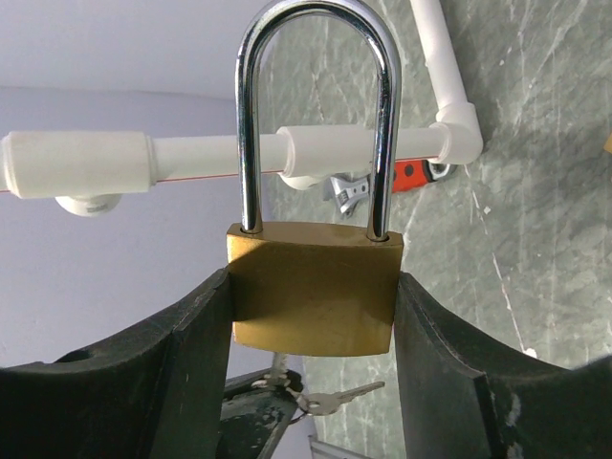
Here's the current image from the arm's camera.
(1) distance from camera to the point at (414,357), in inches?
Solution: 3.9 in
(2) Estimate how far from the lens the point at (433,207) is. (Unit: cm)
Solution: 41.5 cm
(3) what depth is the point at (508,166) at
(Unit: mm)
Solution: 329 mm
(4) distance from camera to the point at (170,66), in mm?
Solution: 787 mm
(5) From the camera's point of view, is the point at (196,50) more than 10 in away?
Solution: yes
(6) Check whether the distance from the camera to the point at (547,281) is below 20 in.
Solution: yes
